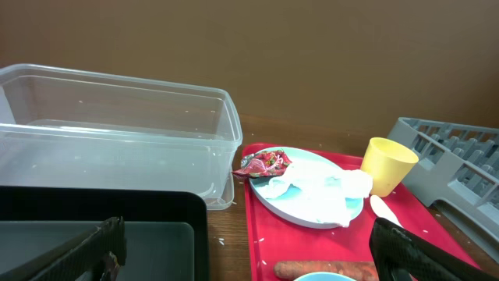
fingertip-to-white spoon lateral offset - right: 20.4 centimetres
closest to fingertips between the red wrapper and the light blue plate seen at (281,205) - the light blue plate
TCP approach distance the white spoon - 23.3 centimetres
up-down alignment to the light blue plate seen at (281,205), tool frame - down: 16.8 centimetres
